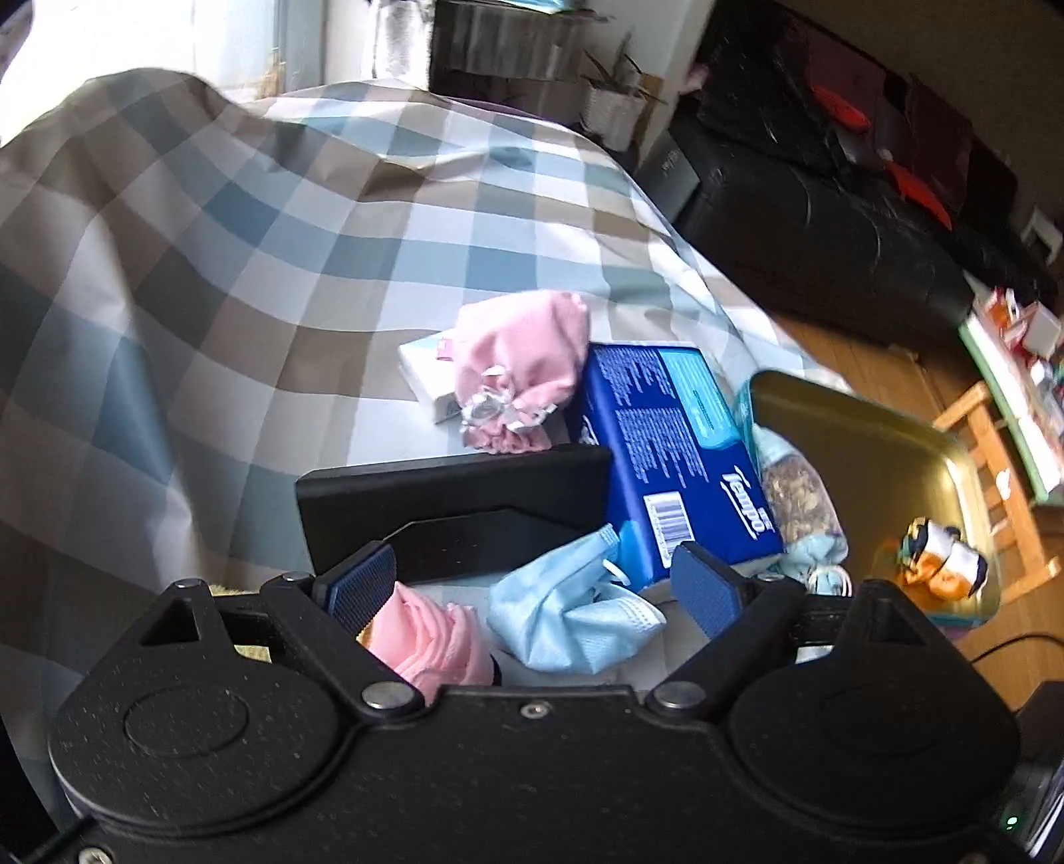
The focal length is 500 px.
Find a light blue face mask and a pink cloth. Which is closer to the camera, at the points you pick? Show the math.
Light blue face mask: pixel (559, 613), depth: about 20.6 cm
Pink cloth: pixel (533, 334), depth: about 27.5 cm
Comparison: 20.6 < 27.5
Closer: light blue face mask
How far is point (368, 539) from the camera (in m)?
0.233
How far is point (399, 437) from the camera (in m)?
0.309
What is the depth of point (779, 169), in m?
0.916
